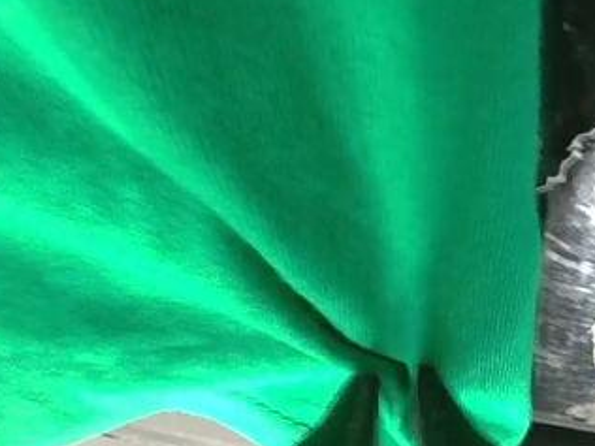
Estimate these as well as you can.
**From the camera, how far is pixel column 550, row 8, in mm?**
roughly 70 millimeters

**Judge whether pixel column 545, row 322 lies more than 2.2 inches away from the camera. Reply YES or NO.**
YES

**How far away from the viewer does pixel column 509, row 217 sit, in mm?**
roughly 92 millimeters

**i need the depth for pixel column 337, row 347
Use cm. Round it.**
roughly 12 centimeters

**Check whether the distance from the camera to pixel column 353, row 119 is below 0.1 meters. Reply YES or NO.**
YES

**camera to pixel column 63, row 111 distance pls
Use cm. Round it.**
roughly 9 centimeters

